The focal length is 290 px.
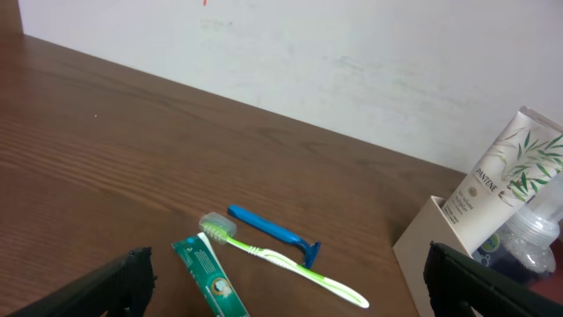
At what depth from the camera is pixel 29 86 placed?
0.43 metres

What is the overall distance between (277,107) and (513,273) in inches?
18.43

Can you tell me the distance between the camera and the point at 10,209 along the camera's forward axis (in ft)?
0.85

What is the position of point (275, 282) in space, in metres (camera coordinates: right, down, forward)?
(-0.007, 0.120, 0.279)

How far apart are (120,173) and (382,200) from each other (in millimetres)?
376

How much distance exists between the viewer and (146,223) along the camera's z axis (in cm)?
29.2

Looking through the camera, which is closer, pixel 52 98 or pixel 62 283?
pixel 62 283

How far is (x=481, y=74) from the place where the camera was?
1.776 ft

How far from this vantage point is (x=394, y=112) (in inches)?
23.40

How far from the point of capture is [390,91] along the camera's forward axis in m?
0.57

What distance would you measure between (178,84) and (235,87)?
119 mm

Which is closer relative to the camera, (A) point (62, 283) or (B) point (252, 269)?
(A) point (62, 283)

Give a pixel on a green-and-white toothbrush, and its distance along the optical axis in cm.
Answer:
[281,259], 29.2 cm

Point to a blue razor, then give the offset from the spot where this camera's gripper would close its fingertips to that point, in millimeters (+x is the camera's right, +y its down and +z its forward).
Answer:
(274, 231), offset (-9, 46, 223)

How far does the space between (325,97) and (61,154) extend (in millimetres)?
452

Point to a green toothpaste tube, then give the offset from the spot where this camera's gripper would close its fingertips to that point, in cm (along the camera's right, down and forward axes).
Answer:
[209, 277], offset (-6.3, 6.9, 15.1)

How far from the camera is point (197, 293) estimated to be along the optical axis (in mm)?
247

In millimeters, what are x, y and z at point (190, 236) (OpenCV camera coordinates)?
(-96, 80, 295)

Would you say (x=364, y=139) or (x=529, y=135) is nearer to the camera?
(x=529, y=135)

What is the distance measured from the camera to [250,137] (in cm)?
50.1
